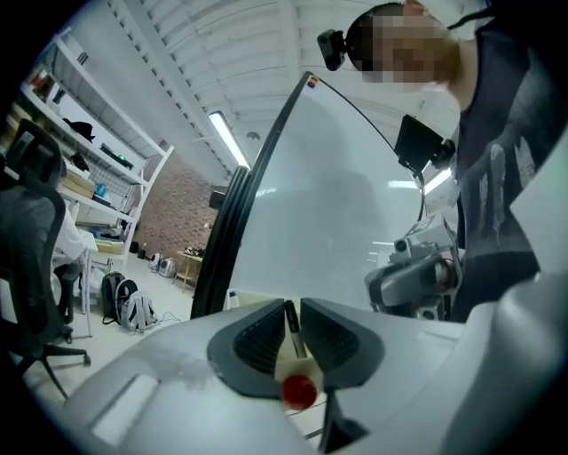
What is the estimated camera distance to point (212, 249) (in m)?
0.150

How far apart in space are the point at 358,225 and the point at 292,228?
18.3 cm

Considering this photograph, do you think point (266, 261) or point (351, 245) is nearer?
point (266, 261)

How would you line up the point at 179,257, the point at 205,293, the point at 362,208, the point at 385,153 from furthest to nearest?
the point at 179,257
the point at 385,153
the point at 362,208
the point at 205,293

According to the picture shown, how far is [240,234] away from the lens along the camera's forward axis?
0.174 meters

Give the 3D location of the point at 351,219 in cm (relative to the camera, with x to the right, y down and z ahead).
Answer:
(14.9, -2.8, 29.6)

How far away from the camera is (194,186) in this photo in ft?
10.014

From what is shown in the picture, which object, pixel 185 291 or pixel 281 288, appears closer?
pixel 281 288

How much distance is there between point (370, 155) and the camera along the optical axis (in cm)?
39.1

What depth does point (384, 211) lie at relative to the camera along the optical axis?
37.8 cm

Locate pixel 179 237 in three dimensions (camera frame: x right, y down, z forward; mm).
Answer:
(-2627, 165, 2726)

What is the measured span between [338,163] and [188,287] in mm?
3175

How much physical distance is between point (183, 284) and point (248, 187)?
3.164 meters

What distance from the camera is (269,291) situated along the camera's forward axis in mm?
190

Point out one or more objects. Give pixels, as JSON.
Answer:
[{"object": "dark marker", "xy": [291, 322]}]

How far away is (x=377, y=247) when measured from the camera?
334 mm

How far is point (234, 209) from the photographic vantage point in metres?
0.169

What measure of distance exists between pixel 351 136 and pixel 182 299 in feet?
8.809
